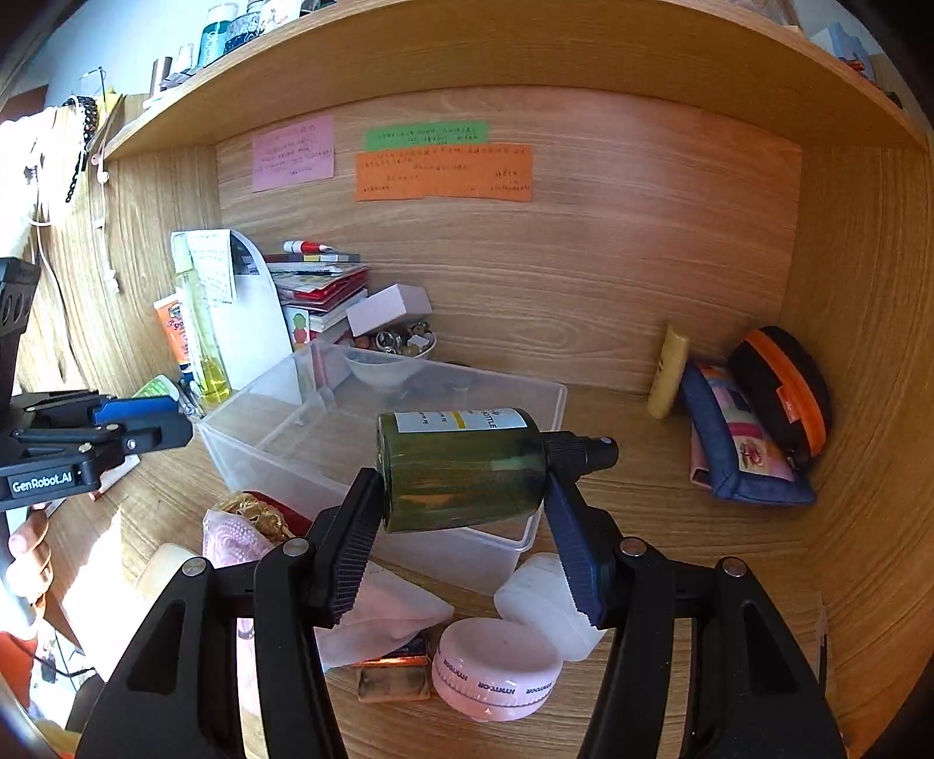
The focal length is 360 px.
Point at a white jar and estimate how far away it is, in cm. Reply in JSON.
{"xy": [545, 603], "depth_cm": 14.8}
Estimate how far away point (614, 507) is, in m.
0.27
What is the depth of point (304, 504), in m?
0.22
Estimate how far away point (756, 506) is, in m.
0.24
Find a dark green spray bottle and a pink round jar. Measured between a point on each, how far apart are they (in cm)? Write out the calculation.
Dark green spray bottle: pixel (462, 469), depth ≈ 10.4 cm
Pink round jar: pixel (497, 669), depth ≈ 11.9 cm
Difference in the image plane ≈ 9.7 cm
Depth difference = 11.9 - 10.4 = 1.5 cm
Distance = sqrt(difference in the image plane^2 + depth difference^2) = sqrt(9.7^2 + 1.5^2) = 9.8 cm
